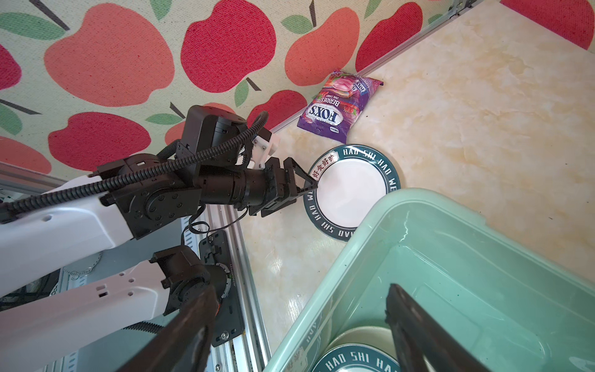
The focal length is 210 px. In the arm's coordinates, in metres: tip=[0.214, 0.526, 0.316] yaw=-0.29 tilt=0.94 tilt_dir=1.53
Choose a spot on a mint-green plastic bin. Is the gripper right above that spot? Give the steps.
Mint-green plastic bin: pixel (513, 306)
Going straight down, the gripper lands at: (338, 291)
Error right in the image ≈ 0.184 m
Error up in the image ≈ -0.015 m
Image right, in the arm's axes = (cos(yaw), sin(yaw)) = (cos(-0.29), sin(-0.29)) = (0.958, -0.286)
Image up, in the arm's axes = (-sin(yaw), cos(yaw)) = (0.286, 0.958)
Move = error right * image right + error up * image up = 0.184 * (0.958, -0.286) + (-0.015) * (0.286, 0.958) = (0.172, -0.067) m
Target = tip + move = (0.214, 0.526) + (0.172, -0.067) = (0.386, 0.459) m
Distance to move = sqrt(0.172^2 + (-0.067)^2) = 0.185 m
Lined up (within 0.02 m)? 0.185 >= 0.02, so no
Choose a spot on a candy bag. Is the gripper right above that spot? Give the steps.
Candy bag: pixel (329, 117)
Going straight down, the gripper lands at: (338, 291)
Error right in the image ≈ -0.020 m
Error up in the image ≈ 0.318 m
Image right, in the arm's axes = (cos(yaw), sin(yaw)) = (cos(-0.29), sin(-0.29)) = (0.958, -0.286)
Image up, in the arm's axes = (-sin(yaw), cos(yaw)) = (0.286, 0.958)
Move = error right * image right + error up * image up = -0.020 * (0.958, -0.286) + 0.318 * (0.286, 0.958) = (0.072, 0.310) m
Target = tip + move = (0.214, 0.526) + (0.072, 0.310) = (0.286, 0.836) m
Distance to move = sqrt(0.072^2 + 0.310^2) = 0.318 m
Lined up (within 0.02 m)? 0.318 >= 0.02, so no
